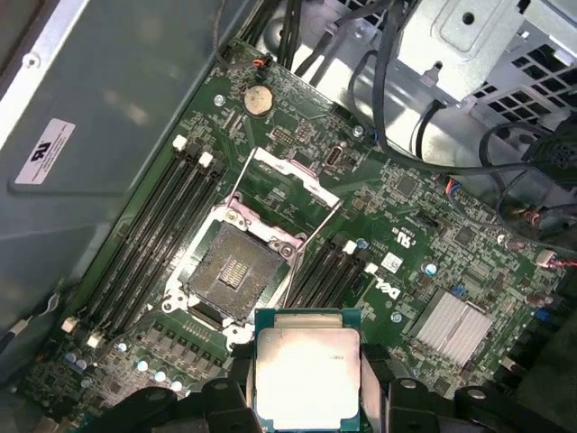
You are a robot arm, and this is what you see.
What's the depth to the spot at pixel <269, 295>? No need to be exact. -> Looks like 0.26 metres.
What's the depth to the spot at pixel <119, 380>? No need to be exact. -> Looks like 0.27 metres.
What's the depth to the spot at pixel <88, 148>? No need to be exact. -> Looks like 0.17 metres.
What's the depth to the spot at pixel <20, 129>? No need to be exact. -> Looks like 0.12 metres.
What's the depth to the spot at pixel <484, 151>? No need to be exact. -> Looks like 0.25 metres.
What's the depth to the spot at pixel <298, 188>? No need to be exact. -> Looks like 0.26 metres.
